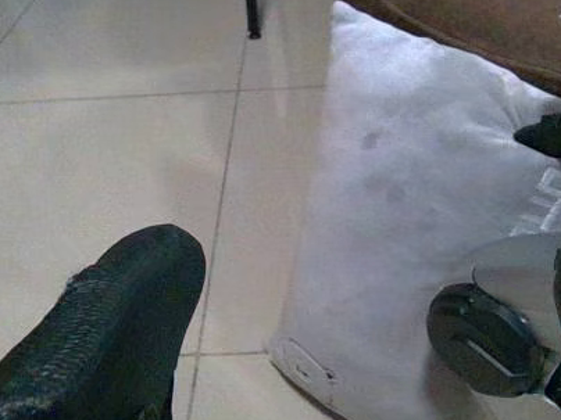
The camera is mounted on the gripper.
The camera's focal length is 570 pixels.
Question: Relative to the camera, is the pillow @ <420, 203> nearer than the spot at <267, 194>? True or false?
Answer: true

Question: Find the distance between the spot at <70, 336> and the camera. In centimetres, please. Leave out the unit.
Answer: 6.5

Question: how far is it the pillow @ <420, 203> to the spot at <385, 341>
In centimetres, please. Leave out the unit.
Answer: 13.7

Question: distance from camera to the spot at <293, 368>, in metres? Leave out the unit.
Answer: 0.630

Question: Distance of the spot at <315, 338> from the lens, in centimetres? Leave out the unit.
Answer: 56.6

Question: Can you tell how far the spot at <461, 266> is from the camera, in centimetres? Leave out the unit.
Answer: 44.5

